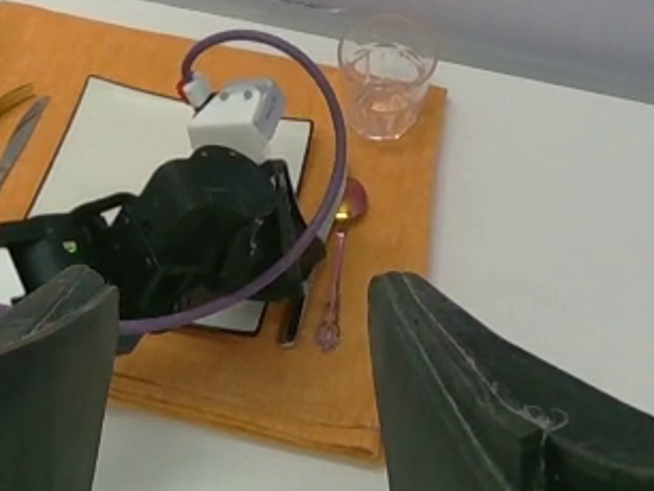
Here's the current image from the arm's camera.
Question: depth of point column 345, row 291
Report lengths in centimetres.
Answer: 68.1

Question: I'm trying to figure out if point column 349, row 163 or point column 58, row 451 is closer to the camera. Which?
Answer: point column 58, row 451

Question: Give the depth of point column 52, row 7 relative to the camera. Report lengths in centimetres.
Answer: 83.2

